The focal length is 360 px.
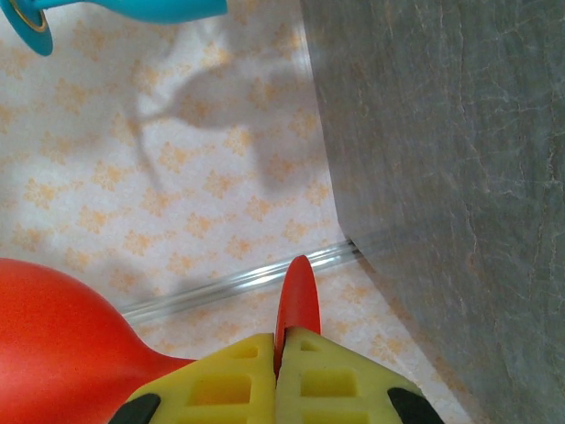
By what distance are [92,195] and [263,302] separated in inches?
15.06

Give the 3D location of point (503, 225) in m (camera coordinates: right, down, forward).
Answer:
(0.158, 0.010, 0.258)

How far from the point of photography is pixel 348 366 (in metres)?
0.070

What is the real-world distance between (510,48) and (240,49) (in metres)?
0.483

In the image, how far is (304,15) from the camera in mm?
584

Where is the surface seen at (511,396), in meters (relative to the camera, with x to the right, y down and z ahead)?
(0.198, 0.160, 0.309)

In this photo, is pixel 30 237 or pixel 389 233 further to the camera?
pixel 30 237

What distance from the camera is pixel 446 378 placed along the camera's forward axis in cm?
49.2

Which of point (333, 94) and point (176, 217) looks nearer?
point (333, 94)

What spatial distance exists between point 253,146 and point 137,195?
23.7 centimetres

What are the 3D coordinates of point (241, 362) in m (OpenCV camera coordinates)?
(-0.008, 0.030, 0.072)

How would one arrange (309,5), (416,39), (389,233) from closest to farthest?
(416,39)
(389,233)
(309,5)

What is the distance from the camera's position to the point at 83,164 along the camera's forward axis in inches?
24.96

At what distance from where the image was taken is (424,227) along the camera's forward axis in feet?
1.253

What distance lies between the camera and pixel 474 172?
0.273 metres

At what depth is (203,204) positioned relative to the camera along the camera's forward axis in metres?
0.705

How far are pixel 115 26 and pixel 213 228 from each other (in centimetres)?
38.5

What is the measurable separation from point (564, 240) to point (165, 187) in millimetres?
609

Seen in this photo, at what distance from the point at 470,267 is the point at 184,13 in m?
0.332

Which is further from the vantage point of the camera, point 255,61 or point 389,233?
point 255,61

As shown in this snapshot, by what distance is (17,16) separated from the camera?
0.278 meters

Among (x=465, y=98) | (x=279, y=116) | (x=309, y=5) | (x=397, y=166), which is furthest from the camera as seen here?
(x=279, y=116)

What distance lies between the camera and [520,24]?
19.7 cm
